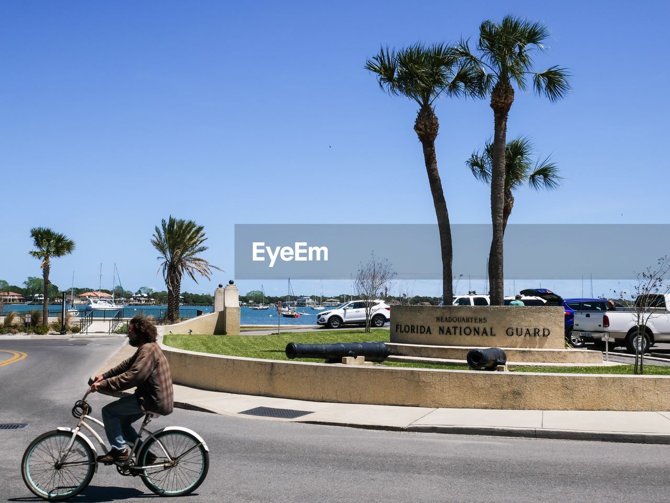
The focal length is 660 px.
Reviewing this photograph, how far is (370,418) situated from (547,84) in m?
12.2

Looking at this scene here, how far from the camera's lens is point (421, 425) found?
34.4 ft

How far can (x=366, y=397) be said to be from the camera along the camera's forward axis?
12.7 m

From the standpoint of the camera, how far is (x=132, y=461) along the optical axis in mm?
6367

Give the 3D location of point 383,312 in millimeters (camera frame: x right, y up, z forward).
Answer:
(2639, -3274, 35406)

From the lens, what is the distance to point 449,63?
19.9 metres

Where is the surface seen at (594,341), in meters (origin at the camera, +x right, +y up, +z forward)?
(8.63, -2.98, 21.84)

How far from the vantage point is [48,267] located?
4847 cm

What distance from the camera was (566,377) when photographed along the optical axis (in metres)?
11.7

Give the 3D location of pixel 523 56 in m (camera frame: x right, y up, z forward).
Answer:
(5.30, 5.48, 18.44)

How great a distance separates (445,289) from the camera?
19297mm

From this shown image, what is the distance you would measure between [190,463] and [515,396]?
7.10 metres

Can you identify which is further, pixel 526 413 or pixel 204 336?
pixel 204 336

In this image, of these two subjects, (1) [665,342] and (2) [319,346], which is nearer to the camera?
(2) [319,346]

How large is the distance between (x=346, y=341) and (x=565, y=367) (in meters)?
10.9

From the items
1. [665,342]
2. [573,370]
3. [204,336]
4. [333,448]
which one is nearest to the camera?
[333,448]

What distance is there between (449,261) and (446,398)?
779 centimetres

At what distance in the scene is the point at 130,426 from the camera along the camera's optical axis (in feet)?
21.3

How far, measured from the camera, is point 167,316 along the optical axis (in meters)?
49.8

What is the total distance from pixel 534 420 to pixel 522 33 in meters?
11.9

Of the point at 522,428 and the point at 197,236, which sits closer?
the point at 522,428

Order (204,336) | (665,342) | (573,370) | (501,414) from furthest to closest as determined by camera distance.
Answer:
(204,336) → (665,342) → (573,370) → (501,414)

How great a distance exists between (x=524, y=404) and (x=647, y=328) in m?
11.5
